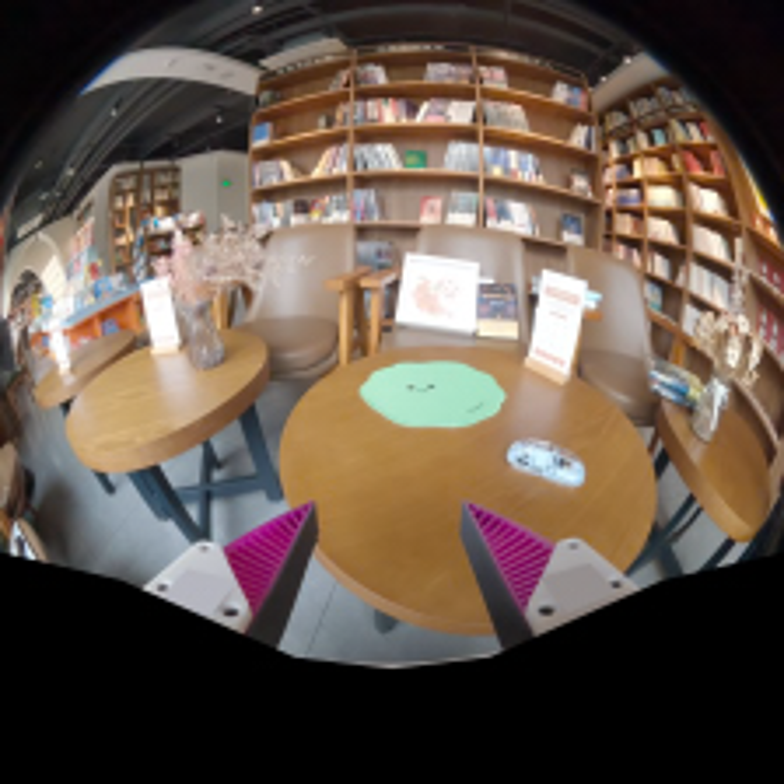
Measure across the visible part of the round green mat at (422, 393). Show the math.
Real size ≈ 25.4 cm
Endpoints: (362, 393), (505, 393)
Size in the image = 505 − 362 = 143 px
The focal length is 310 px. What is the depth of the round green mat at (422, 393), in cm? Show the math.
Depth = focal length × real size / size in the image = 310 × 25.4 / 143 = 55.1 cm
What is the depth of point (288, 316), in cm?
128.2
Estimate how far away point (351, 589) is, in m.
0.252
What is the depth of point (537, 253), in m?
1.958
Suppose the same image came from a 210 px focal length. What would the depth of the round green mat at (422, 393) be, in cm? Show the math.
Depth = focal length × real size / size in the image = 210 × 25.4 / 143 = 37.3 cm
